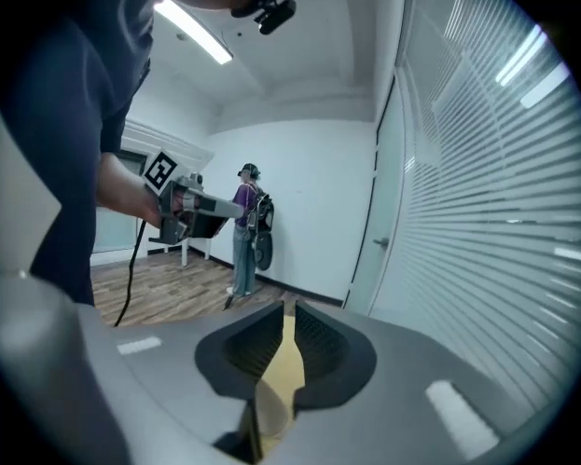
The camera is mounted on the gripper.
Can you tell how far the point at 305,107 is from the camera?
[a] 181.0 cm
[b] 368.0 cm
[a] 181.0 cm
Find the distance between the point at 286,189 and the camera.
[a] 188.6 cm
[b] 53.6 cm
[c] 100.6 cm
[a] 188.6 cm
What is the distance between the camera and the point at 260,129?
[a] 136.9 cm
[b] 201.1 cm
[b] 201.1 cm
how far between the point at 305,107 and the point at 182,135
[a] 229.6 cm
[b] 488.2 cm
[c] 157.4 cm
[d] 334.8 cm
[a] 229.6 cm
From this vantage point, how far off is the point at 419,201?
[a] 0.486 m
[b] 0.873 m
[a] 0.486 m
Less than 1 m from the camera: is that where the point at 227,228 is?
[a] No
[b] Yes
[a] No
